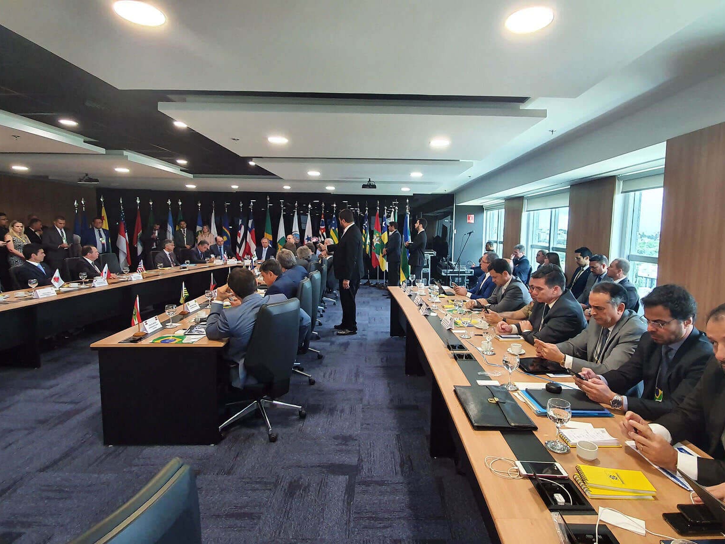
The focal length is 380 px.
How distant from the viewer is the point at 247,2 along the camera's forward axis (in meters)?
1.67

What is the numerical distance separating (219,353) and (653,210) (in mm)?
5105

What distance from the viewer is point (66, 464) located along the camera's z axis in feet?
8.29

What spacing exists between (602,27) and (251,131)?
120 inches

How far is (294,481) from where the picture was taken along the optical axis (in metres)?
2.32

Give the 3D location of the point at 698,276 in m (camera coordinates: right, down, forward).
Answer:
(2.54, 0.03, 2.71)

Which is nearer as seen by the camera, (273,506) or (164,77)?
(273,506)

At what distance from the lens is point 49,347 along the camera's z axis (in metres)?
4.79

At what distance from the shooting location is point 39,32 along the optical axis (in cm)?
201

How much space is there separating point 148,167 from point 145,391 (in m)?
5.41

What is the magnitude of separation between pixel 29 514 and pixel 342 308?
14.4 feet

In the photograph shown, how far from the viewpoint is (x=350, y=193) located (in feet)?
35.5

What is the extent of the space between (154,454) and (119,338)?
82 cm

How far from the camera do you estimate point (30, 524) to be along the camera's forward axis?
205 centimetres

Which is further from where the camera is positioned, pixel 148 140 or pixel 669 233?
pixel 148 140

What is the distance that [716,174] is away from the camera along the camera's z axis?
257cm

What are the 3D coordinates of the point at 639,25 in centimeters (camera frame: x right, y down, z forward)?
(130, -116, 170)

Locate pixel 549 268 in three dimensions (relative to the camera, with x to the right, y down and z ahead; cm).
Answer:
(138, -2, 270)

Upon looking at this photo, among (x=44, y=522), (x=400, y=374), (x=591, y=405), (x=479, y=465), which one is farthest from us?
(x=400, y=374)

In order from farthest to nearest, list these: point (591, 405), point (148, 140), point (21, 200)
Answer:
point (21, 200), point (148, 140), point (591, 405)

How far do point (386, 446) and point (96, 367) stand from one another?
342 cm

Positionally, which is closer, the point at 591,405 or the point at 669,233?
the point at 591,405

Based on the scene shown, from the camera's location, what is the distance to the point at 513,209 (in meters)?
8.57
